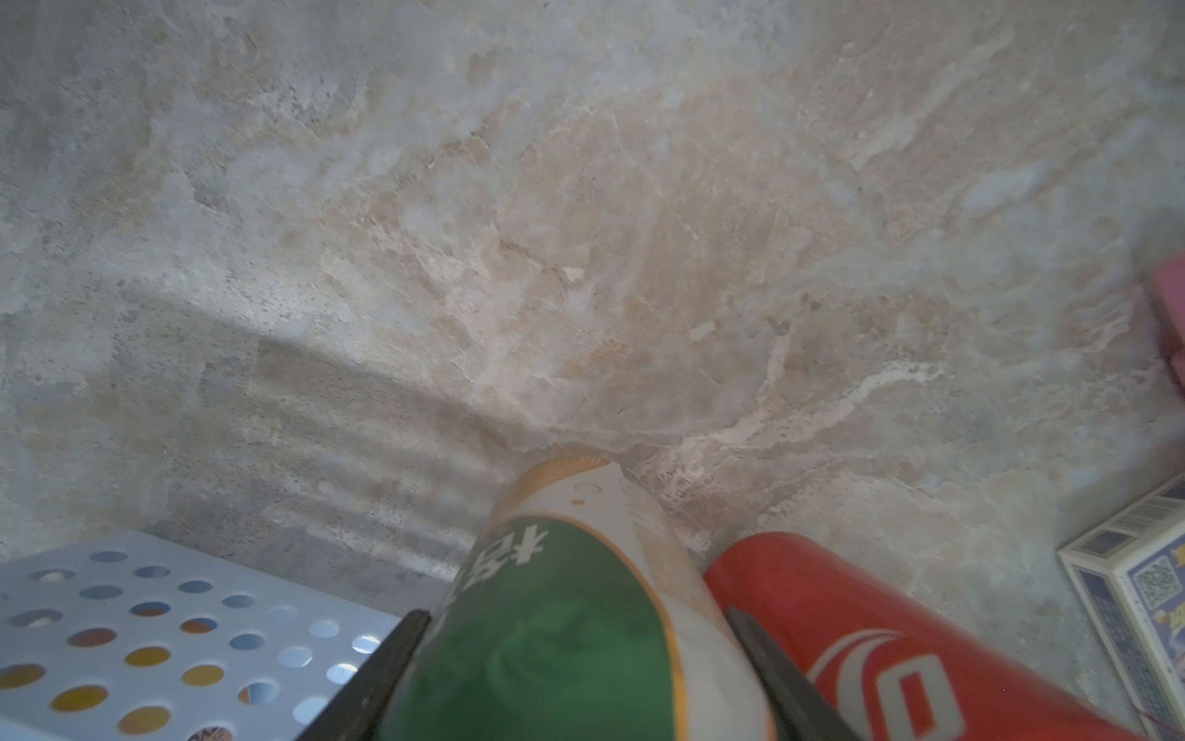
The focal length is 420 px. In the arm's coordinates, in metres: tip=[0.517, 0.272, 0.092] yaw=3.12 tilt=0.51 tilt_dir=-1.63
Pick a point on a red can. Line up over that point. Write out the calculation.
Red can: at (911, 680)
Spot straight below the gripper: (573, 537)
Gap right in the image ≈ 0.067 m
Gap up in the image ≈ -0.003 m
Image right, in the arm's axes = (cos(yaw), sin(yaw)) = (cos(3.12), sin(3.12)) = (-1.000, 0.022)
Image up, in the arm's axes = (-sin(yaw), cos(yaw)) = (-0.022, -1.000)
Move = gap right * image right + gap up * image up = 0.067 * (-1.000, 0.022) + (-0.003) * (-0.022, -1.000) = (-0.067, 0.004) m
New position = tip + move = (0.517, 0.272) + (-0.067, 0.004) = (0.450, 0.276) m
Length of the move = sqrt((-0.067)^2 + 0.004^2) = 0.067 m
Already lined up (within 0.02 m)? 0.067 >= 0.02, so no
